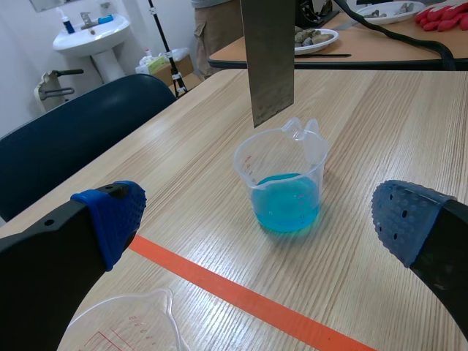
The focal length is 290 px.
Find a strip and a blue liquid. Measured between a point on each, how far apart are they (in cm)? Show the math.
Strip: at (308, 330), depth ≈ 23.5 cm
Blue liquid: at (285, 206), depth ≈ 28.4 cm
Difference across the image ≈ 9.9 cm
Depth difference = 28.4 - 23.5 = 4.9 cm
Total distance = √(difference across the image² + depth difference²) = √(9.9² + 4.9²) = 11.0 cm
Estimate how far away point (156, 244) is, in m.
0.34
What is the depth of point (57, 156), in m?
0.56
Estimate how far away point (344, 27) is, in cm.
83.1
